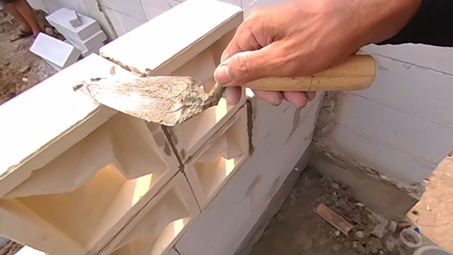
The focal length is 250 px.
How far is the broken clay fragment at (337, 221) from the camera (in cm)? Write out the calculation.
Endpoints: (317, 206), (350, 230)
Physical span: about 22.5 cm
Span in pixels = sqrt((350 - 317)^2 + (230 - 206)^2) = 41 px
Depth = focal length * physical span / span in pixels = 250 * 22.5 / 41 = 137.2 cm
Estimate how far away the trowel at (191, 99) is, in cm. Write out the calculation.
Endpoints: (88, 92), (374, 80)
Physical span: about 28.5 cm
Span in pixels = sqrt((374 - 88)^2 + (92 - 80)^2) = 286 px
Depth = focal length * physical span / span in pixels = 250 * 28.5 / 286 = 24.9 cm
